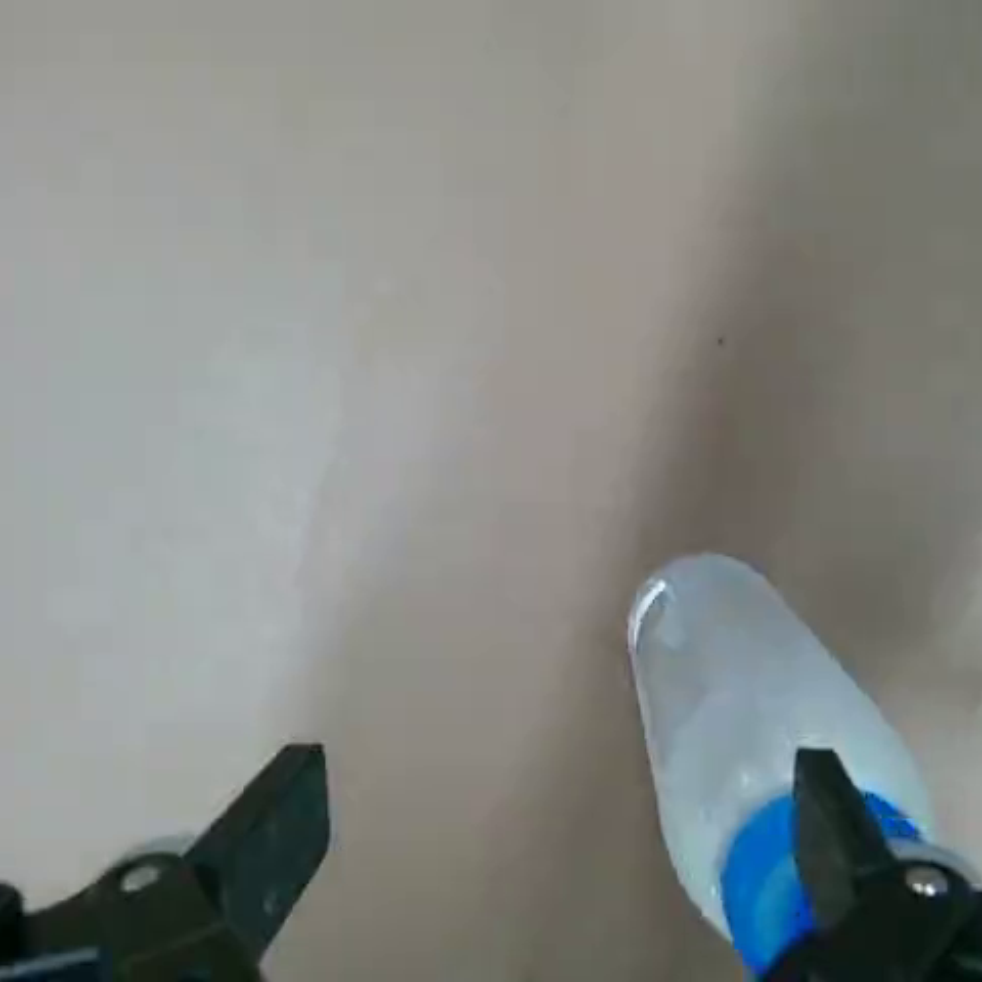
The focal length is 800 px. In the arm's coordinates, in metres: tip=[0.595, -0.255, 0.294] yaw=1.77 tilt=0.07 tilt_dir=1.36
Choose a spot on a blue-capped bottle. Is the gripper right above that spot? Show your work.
Blue-capped bottle: pixel (737, 715)
Going straight down, the gripper lands at: (566, 512)
Gap right in the picture ≈ 0.051 m
Gap up in the picture ≈ -0.027 m
Picture right, in the arm's axes = (cos(yaw), sin(yaw)) = (cos(1.77), sin(1.77)) = (-0.198, 0.980)
Picture up, in the arm's axes = (-sin(yaw), cos(yaw)) = (-0.980, -0.198)
Move = gap right × picture right + gap up × picture up = 0.051 × (-0.198, 0.980) + (-0.027) × (-0.980, -0.198) = (0.016, 0.055) m
New position = tip + move = (0.595, -0.255) + (0.016, 0.055) = (0.611, -0.200) m
Distance to move = √(0.016² + 0.055²) = 0.057 m
Lined up (within 0.02 m)? 0.057 ≥ 0.02, so no
